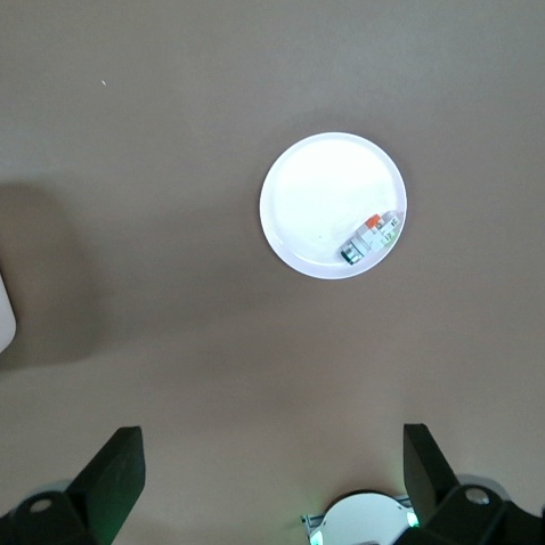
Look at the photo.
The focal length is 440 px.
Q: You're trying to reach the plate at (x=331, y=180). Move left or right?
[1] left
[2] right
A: [2] right
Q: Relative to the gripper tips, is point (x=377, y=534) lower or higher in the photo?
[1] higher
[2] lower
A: [2] lower
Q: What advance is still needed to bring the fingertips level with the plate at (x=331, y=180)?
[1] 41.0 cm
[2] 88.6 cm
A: [1] 41.0 cm
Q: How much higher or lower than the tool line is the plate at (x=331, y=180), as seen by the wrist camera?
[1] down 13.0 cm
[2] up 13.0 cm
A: [2] up 13.0 cm
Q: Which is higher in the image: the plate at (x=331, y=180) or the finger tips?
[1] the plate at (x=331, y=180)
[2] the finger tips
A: [1] the plate at (x=331, y=180)
